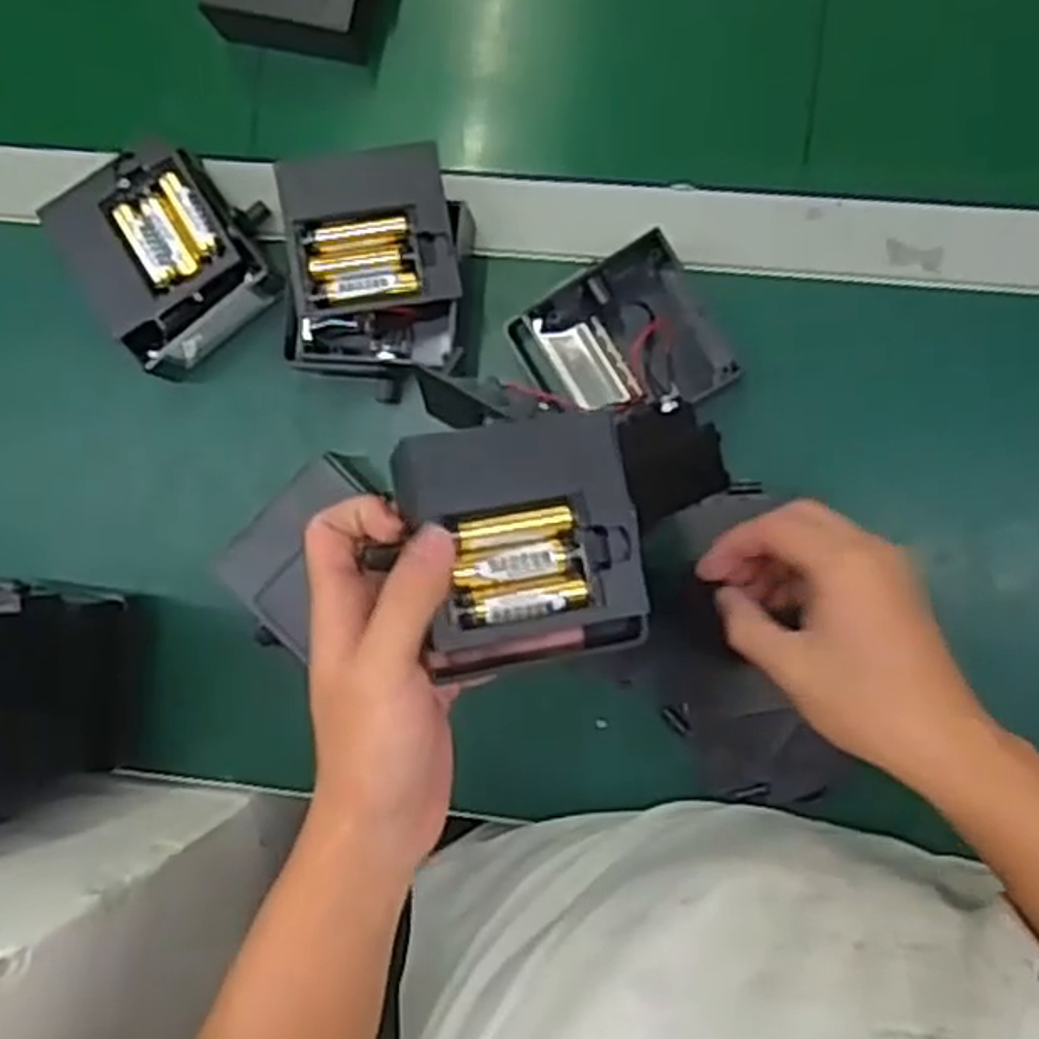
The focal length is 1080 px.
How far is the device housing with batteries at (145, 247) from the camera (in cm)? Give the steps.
Endpoints: (113, 157), (232, 336)
Real size: about 11.4 cm
Size in pixels = sqrt((232 - 113)^2 + (336 - 157)^2) = 215 px
Depth = focal length * real size / size in pixels = 1080 * 11.4 / 215 = 57.3 cm
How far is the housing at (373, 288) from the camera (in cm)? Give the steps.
Endpoints: (386, 146), (386, 403)
Real size: about 13.2 cm
Size in pixels = 403 - 146 = 257 px
Depth = focal length * real size / size in pixels = 1080 * 13.2 / 257 = 55.5 cm
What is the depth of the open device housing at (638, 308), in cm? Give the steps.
Endpoints: (543, 393), (698, 301)
Real size: about 9.2 cm
Size in pixels = sqrt((698 - 543)^2 + (393 - 301)^2) = 180 px
Depth = focal length * real size / size in pixels = 1080 * 9.2 / 180 = 55.2 cm
